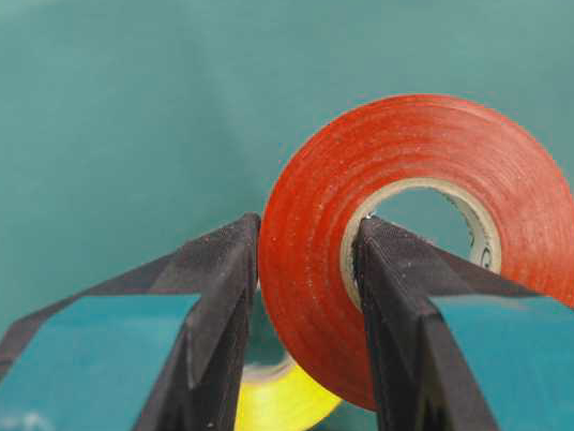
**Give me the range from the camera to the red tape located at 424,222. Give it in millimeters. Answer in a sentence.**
Along the camera's viewing axis, the red tape located at 424,222 is 249 millimetres out.

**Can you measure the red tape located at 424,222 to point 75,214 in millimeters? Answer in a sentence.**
Between the red tape located at 424,222 and point 75,214, the distance is 132 millimetres.

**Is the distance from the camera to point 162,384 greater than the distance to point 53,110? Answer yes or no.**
no

